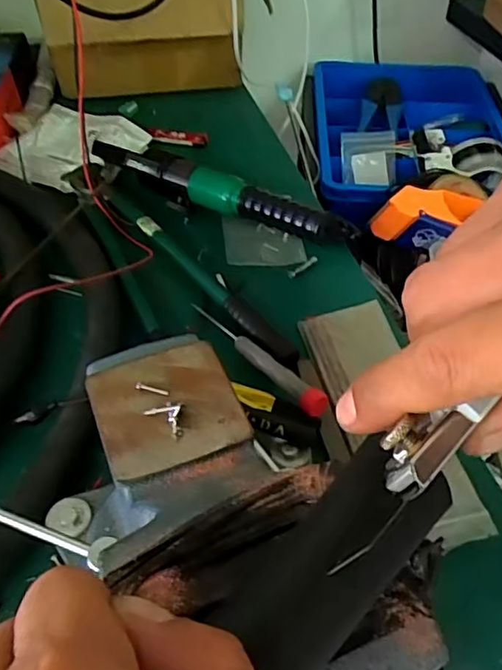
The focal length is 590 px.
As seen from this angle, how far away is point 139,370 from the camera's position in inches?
13.39

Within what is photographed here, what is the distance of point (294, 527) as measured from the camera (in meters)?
0.204

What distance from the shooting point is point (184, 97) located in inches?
32.46

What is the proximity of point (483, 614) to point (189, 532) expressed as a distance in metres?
0.256

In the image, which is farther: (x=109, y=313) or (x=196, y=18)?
(x=196, y=18)

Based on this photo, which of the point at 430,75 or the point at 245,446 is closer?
the point at 245,446

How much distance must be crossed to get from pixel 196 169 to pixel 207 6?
0.221m

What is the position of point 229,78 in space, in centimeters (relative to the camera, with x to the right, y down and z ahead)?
(-2.9, -35.2, 82.3)

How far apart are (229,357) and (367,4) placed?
0.829 metres

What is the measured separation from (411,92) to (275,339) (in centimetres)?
74.6

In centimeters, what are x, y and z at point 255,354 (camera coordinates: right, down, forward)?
(0.4, 1.6, 48.6)

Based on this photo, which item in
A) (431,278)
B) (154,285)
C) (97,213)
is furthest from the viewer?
(97,213)

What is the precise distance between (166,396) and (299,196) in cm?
47.0

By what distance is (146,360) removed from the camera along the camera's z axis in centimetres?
34.6

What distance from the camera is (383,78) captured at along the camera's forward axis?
1.048 metres

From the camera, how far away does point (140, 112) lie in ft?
2.647

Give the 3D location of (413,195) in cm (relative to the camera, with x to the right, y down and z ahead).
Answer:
(19.1, -16.4, 69.7)

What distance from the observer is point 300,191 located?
2.412 ft

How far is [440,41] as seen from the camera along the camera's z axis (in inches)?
45.04

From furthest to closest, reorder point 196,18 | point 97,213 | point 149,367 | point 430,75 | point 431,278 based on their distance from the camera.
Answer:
point 430,75 → point 196,18 → point 97,213 → point 149,367 → point 431,278

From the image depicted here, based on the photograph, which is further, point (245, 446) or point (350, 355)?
point (350, 355)

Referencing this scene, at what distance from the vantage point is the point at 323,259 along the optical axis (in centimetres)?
59.9

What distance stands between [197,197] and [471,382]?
0.511m
